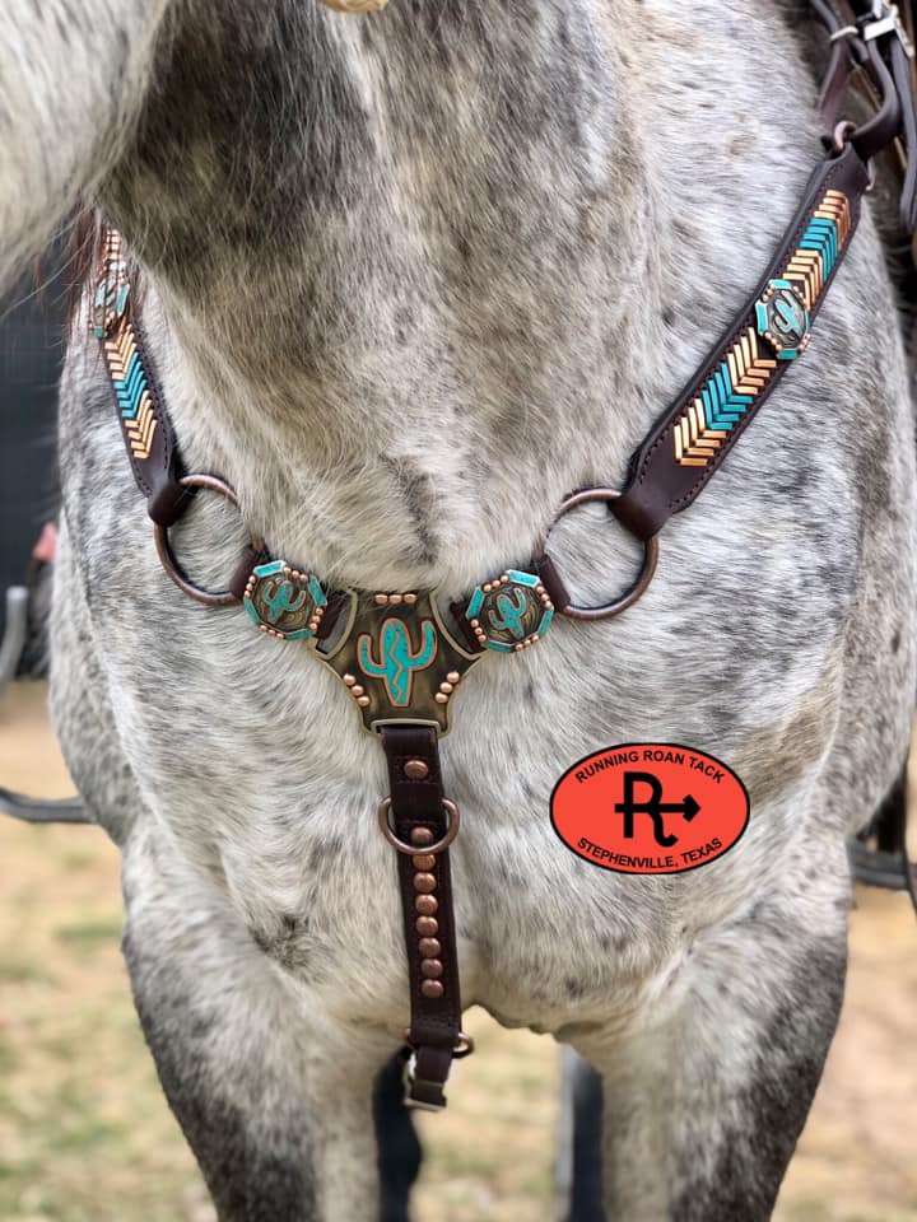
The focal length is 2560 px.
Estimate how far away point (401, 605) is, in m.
1.300
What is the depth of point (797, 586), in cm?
136.2
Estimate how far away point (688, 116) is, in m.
1.377
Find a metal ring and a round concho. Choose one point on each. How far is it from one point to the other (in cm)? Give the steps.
Metal ring: at (641, 575), depth ≈ 131.4 cm
Round concho: at (510, 612), depth ≈ 128.4 cm
Gap in the image plane ≈ 7.0 cm
Depth gap = 131.4 - 128.4 = 3.0 cm
Total distance = sqrt(gap in the image plane^2 + depth gap^2) = sqrt(7.0^2 + 3.0^2) = 7.6 cm
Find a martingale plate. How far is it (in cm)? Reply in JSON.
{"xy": [398, 660], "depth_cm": 131.2}
